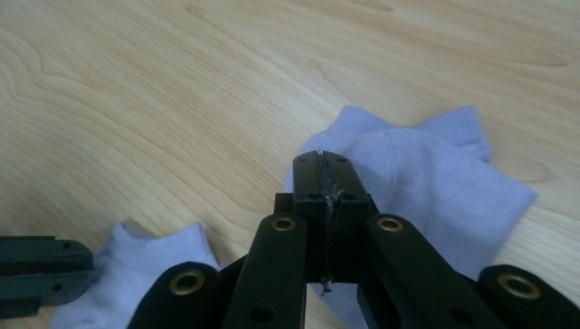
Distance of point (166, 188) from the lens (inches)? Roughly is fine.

7

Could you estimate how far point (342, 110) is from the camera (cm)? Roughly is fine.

17

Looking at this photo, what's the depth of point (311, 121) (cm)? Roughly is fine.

17

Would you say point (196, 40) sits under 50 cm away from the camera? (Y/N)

Y

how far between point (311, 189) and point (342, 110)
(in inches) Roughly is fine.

4

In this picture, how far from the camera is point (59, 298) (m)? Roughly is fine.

0.14

